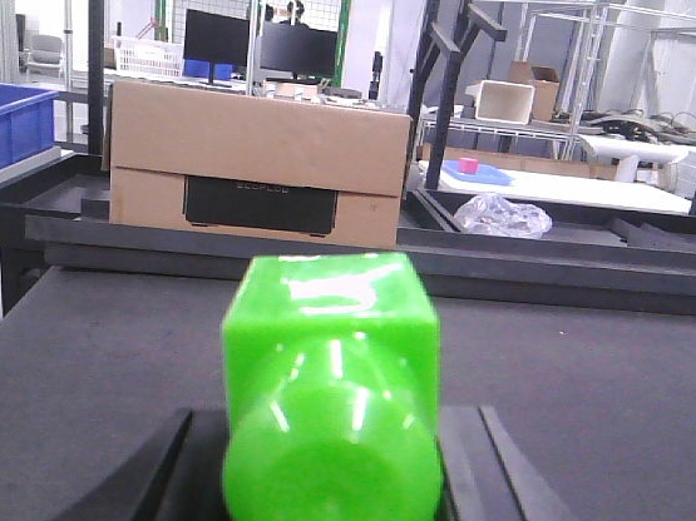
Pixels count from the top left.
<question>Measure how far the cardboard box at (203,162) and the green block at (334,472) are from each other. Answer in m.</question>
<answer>0.901</answer>
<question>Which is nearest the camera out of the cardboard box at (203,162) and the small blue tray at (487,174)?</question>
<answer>cardboard box</answer>
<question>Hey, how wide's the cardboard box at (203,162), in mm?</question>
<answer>210</answer>
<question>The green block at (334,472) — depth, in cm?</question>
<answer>7.7</answer>
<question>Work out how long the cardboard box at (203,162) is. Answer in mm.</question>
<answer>445</answer>
